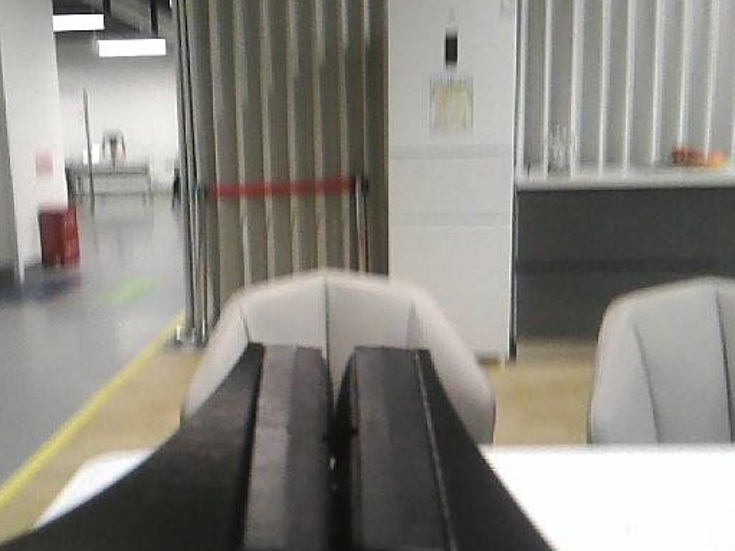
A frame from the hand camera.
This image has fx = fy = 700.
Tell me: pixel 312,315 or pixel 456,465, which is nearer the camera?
pixel 456,465
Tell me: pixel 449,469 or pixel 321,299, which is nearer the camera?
pixel 449,469
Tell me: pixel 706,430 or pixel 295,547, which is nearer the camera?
pixel 295,547
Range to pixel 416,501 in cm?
7.9cm
